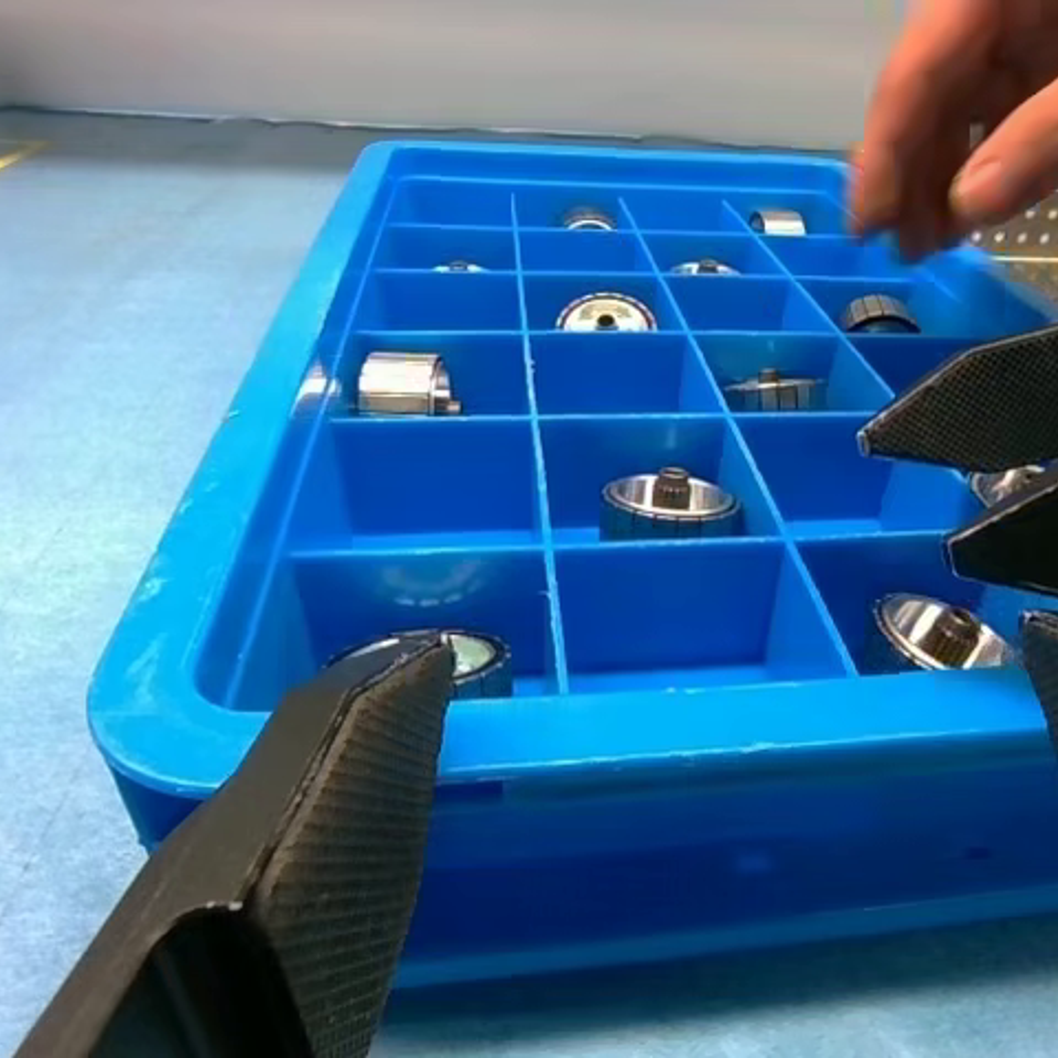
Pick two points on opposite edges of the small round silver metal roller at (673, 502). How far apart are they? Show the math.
Actual size ≈ 3.3 cm
Opposite edges: (602, 505), (736, 501)
Size in the image = √((736 − 602)² + (505 − 501)²) = 134 px
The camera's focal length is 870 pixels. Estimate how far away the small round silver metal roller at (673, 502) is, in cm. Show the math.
Depth = focal length × actual size / size in the image = 870 × 3.3 / 134 = 21.4 cm
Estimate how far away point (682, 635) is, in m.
0.195
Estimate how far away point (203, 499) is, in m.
0.146
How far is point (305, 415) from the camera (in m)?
0.186
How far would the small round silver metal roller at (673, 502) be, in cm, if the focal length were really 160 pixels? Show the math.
Depth = focal length × actual size / size in the image = 160 × 3.3 / 134 = 3.9 cm
